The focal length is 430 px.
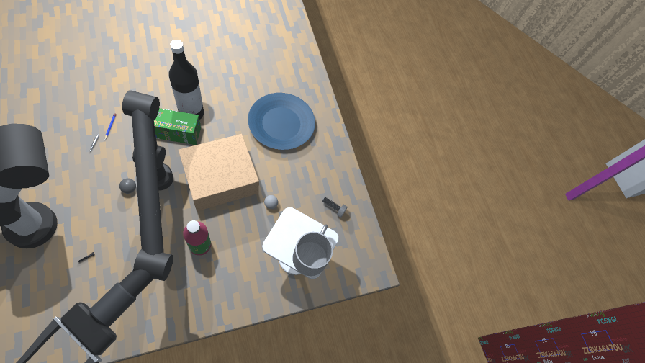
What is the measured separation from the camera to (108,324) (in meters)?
0.85

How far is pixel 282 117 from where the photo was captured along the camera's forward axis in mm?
1387

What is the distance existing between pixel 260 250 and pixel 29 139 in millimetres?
601

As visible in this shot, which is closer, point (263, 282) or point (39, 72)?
point (263, 282)

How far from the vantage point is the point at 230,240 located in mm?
1195

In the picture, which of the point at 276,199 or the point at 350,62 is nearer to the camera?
the point at 276,199

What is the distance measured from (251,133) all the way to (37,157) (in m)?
0.61

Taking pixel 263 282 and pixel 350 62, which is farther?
pixel 350 62

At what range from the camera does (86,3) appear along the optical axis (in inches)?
57.81

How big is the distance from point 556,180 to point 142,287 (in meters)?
2.29

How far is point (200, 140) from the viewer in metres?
1.31

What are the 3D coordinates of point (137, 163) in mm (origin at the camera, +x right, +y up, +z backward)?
(-401, 38, -936)

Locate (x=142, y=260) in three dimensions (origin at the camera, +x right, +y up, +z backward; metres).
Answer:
(-0.369, -0.162, -0.884)

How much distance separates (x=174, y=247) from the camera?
1165 millimetres

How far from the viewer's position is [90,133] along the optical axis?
4.161 feet

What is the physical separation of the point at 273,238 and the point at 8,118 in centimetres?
87.5

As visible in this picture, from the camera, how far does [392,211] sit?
2.18 meters
